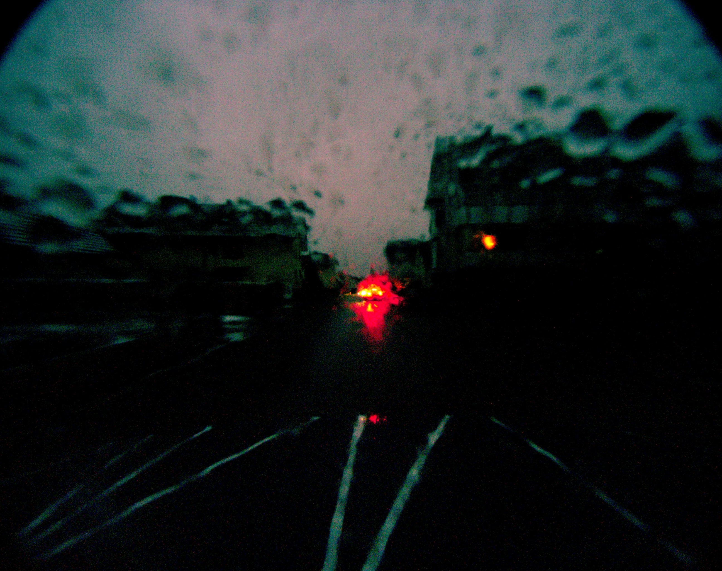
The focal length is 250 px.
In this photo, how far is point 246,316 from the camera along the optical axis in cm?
1183

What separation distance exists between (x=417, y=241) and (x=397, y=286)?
13306 mm

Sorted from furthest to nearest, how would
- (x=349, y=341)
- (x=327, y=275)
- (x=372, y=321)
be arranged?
(x=327, y=275)
(x=372, y=321)
(x=349, y=341)

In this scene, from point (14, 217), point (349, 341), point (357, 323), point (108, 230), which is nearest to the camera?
point (349, 341)

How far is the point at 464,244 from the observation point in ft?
60.3

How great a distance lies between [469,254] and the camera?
1601 cm

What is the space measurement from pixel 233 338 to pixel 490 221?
53.1ft

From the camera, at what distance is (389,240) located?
47.8m

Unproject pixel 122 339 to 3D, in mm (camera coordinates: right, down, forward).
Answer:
(-4816, 1018, 5080)

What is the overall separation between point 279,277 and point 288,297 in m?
3.80

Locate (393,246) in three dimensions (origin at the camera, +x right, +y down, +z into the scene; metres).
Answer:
(5.67, -7.68, 46.35)

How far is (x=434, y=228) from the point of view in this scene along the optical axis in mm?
22671

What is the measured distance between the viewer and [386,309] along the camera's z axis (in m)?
18.1

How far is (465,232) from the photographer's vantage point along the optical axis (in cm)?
1715

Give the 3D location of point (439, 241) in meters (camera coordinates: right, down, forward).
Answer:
(6.52, -3.99, 21.53)

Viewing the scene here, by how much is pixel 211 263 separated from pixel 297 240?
8.79 m

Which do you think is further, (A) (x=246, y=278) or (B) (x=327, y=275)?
(B) (x=327, y=275)

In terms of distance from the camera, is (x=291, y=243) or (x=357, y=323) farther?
(x=291, y=243)

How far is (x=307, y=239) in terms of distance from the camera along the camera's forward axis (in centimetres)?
3344

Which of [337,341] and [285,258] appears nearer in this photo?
[337,341]

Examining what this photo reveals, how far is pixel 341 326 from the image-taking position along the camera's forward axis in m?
10.8

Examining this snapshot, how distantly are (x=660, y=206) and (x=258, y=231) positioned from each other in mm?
30985

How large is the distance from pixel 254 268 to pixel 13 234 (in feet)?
44.4
